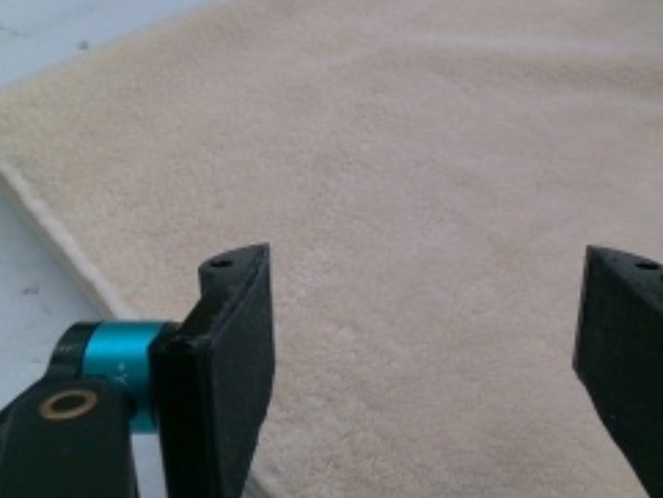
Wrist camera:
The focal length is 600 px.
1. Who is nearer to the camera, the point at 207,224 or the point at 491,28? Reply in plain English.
Pretty sure it's the point at 207,224.
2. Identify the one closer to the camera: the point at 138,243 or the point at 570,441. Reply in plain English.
Going with the point at 570,441.
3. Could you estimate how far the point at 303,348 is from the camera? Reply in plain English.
Roughly 19.1 cm from the viewpoint.
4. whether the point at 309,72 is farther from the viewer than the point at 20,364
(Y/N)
Y
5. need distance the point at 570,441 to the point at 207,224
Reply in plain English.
Estimated: 14.3 cm.
